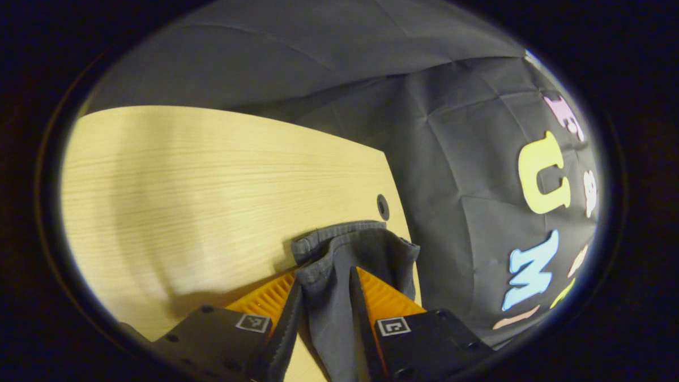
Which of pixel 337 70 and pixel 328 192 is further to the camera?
pixel 337 70

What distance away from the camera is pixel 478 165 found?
578 mm

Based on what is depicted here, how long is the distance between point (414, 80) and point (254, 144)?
924 millimetres

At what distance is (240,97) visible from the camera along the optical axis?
0.582m

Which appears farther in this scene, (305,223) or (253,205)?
(305,223)

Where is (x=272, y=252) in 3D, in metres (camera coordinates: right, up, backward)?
(-0.058, -0.060, -0.140)

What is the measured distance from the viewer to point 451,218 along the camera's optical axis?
63.2cm

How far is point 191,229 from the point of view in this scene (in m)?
0.090

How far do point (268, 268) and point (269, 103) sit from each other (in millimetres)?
860

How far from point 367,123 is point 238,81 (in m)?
0.645

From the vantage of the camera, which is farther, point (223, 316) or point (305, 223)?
point (305, 223)

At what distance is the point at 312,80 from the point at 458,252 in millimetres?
1040

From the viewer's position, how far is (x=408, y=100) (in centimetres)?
73.5

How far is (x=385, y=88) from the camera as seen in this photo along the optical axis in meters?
0.783

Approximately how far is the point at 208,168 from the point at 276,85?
702mm

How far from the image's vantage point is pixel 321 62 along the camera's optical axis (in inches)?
21.38

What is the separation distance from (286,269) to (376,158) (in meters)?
0.410

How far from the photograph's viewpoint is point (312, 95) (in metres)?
0.792

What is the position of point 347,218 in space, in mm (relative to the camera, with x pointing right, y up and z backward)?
(13, -45, -260)

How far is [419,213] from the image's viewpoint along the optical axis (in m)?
0.707

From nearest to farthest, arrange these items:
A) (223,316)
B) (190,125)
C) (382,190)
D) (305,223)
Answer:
(223,316), (190,125), (305,223), (382,190)

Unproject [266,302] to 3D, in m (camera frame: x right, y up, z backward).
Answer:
(-0.039, -0.069, -0.075)

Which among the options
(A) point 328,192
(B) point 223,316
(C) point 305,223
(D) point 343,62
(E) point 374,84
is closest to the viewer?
(B) point 223,316
